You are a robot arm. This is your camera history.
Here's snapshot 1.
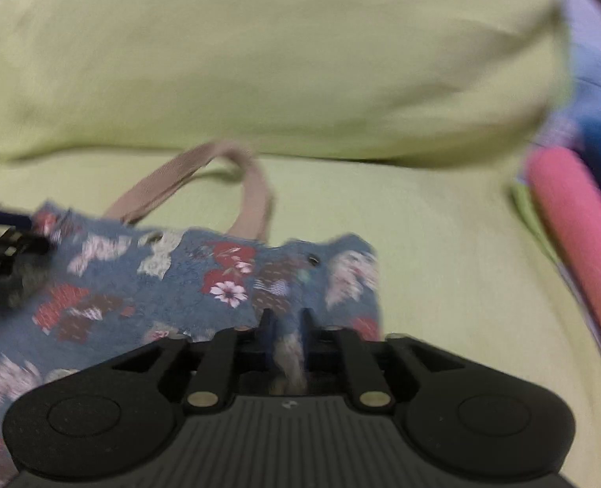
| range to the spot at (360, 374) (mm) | 66 |
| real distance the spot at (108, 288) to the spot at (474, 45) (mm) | 470 |
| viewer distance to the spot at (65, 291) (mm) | 159 |
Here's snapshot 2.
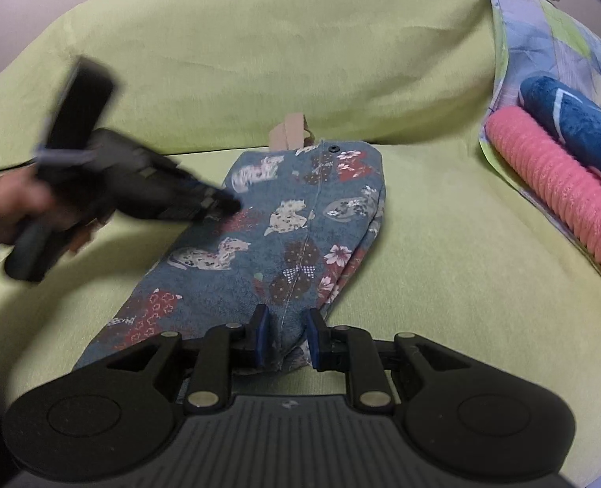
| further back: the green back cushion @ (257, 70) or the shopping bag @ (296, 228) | green back cushion |
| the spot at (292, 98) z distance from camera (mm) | 453 |
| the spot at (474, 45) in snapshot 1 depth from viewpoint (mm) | 258 |
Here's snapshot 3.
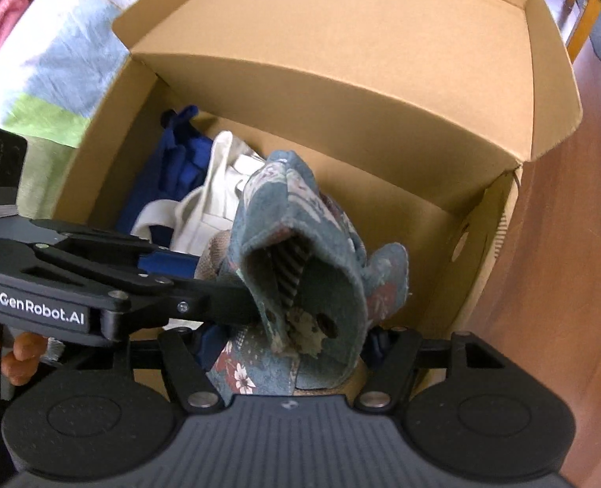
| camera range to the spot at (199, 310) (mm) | 95 |
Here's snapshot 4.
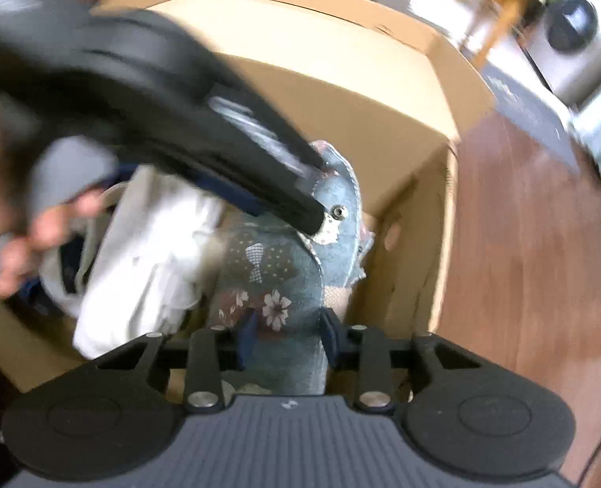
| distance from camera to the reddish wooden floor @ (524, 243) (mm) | 491 |
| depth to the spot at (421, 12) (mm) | 660 |
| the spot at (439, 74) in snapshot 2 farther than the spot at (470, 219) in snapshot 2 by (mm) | 135 |
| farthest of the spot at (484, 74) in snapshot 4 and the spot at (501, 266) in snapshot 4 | spot at (484, 74) in snapshot 4 |
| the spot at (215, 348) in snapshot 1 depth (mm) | 78 |
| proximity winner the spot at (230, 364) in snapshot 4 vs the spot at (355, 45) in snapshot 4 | spot at (230, 364) in snapshot 4 |
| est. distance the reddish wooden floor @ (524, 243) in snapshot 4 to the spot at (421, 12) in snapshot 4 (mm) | 769 |
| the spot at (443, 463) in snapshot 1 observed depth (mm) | 35 |
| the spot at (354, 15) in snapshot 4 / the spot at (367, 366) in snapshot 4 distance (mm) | 301 |
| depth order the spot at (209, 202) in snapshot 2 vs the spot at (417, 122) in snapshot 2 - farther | spot at (417, 122) in snapshot 2 |
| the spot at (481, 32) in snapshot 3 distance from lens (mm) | 111 |
